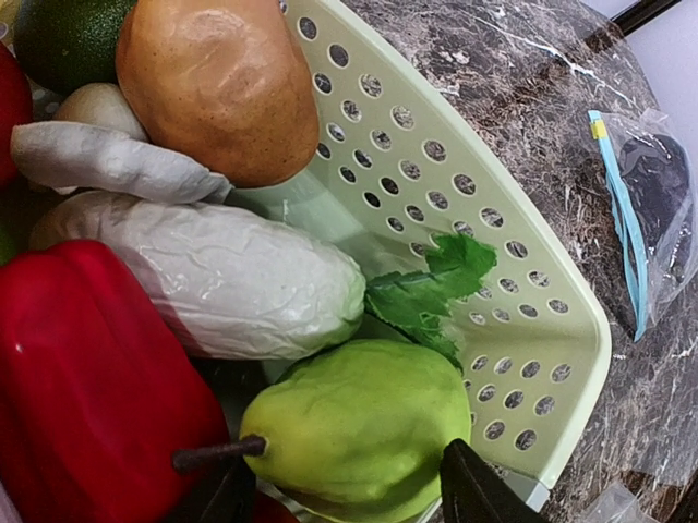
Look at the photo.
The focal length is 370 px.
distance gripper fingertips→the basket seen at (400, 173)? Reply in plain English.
The Euclidean distance from the gripper fingertips to the basket is 9.7 centimetres.
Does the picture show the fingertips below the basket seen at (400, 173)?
Yes.
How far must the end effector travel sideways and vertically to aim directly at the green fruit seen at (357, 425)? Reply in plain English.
Aligning the claw with the green fruit seen at (357, 425) in the gripper's frame takes 0.2 centimetres to the right and 1.7 centimetres up.
